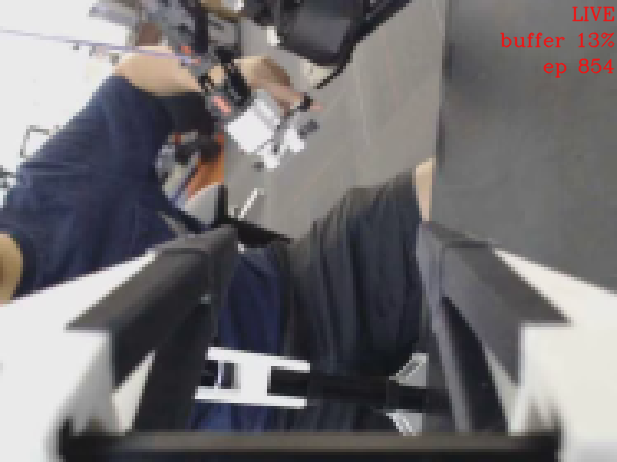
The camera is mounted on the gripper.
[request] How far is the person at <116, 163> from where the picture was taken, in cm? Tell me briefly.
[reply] About 74.3 cm.
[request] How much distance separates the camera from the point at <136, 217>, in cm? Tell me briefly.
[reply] Somewhere near 71.3 cm.
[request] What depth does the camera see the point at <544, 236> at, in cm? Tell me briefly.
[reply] Roughly 42.5 cm from the viewpoint.
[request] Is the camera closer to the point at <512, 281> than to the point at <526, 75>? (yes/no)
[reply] Yes.
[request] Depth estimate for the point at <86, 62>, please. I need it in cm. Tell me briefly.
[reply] It's about 390.6 cm away.
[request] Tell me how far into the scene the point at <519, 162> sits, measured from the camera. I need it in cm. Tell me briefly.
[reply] 46.3 cm, roughly.
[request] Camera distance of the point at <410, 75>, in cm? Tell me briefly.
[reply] I'd estimate 189.8 cm.
